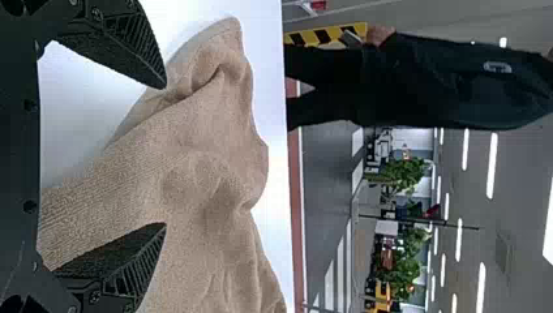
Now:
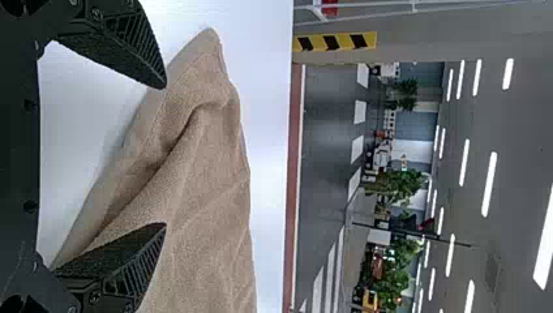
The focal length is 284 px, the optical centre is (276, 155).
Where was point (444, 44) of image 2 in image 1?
[434, 29]
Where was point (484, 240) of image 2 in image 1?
[491, 222]
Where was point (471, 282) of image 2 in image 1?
[482, 264]
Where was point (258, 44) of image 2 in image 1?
[251, 39]
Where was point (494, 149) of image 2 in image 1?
[494, 131]
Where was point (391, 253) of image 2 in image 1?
[400, 243]
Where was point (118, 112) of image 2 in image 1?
[127, 106]
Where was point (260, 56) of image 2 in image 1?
[253, 50]
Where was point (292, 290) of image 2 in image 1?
[304, 285]
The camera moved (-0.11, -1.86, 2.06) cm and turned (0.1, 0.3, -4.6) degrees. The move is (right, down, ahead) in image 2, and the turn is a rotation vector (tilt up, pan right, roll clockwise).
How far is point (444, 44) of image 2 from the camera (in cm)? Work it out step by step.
Same point in image 1: (434, 29)
Lens distortion: small
Corrected for the turn = (434, 29) rotated by (-0.1, -0.3, 4.6) degrees = (441, 43)
Shift in x = 441 - 444 = -3 px, too small to triangulate
Depth by eye ≈ 180.8 cm
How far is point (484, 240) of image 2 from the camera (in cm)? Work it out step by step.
Same point in image 1: (491, 222)
Lens distortion: small
Corrected for the turn = (491, 222) rotated by (-0.1, -0.3, 4.6) degrees = (483, 239)
Shift in x = 483 - 484 = -1 px, too small to triangulate
Depth by eye ≈ 543.6 cm
